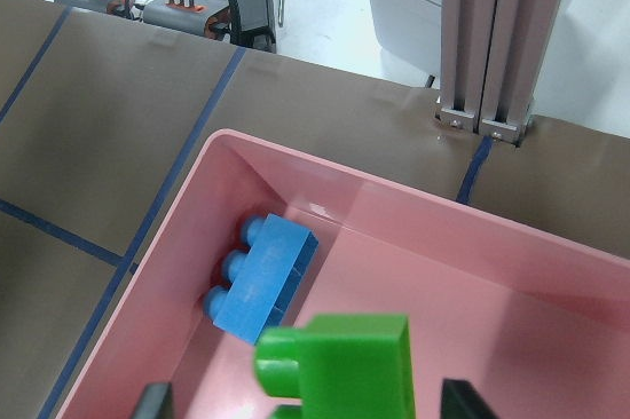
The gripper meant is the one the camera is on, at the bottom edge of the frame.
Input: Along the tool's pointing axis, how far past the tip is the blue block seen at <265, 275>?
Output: 23.4cm
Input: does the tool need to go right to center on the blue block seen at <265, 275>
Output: no
